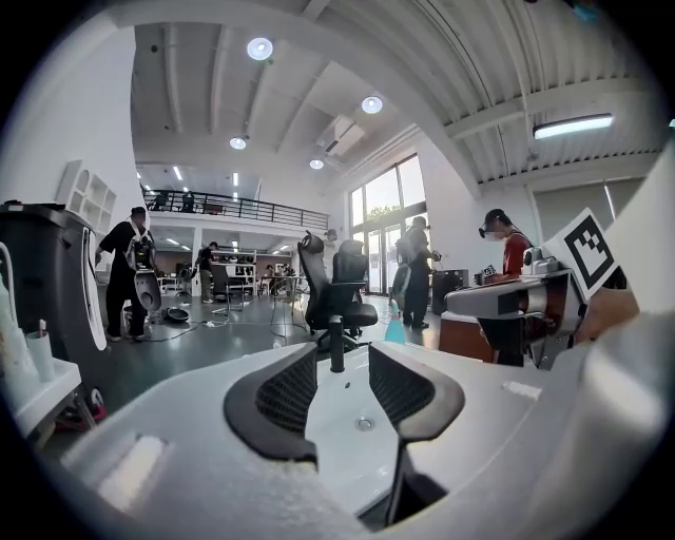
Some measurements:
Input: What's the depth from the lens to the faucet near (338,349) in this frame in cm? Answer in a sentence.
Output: The faucet near (338,349) sits about 45 cm away.
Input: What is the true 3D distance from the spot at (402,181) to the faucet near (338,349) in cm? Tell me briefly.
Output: Roughly 543 cm in a straight line.
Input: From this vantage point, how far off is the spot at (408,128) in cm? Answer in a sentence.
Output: That's 343 cm.
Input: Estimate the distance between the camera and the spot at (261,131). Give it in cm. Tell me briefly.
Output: 431 cm, roughly.
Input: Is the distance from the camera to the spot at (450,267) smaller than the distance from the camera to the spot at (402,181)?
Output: yes
